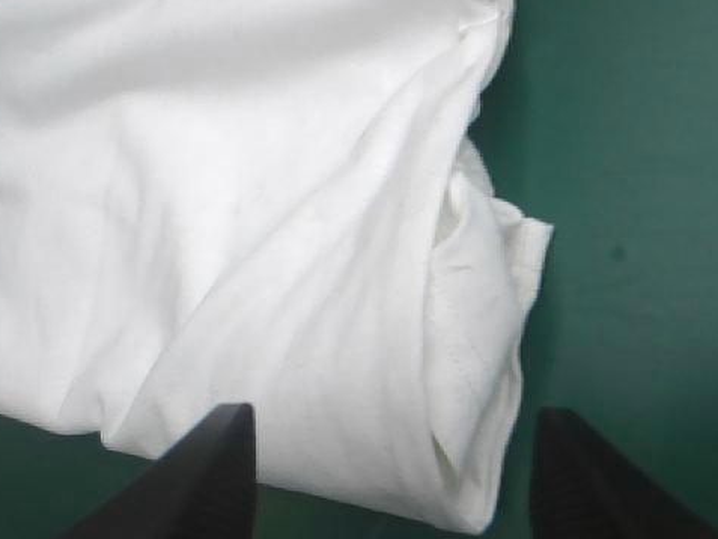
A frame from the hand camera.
In camera coordinates, the spot at pixel [604, 210] has a depth of 8.6 inches.
The depth at the spot at pixel [112, 24] is 11.6 inches.
The camera sees the spot at pixel [5, 167] at a depth of 13.3 inches.
The distance between the lens and the spot at pixel [575, 456] is 3.9 inches.
Comparing the spot at pixel [517, 231] with the spot at pixel [241, 44], the object at greater depth is the spot at pixel [241, 44].
As the crow flies, the spot at pixel [112, 24] to the spot at pixel [258, 113] is 2.8 inches.
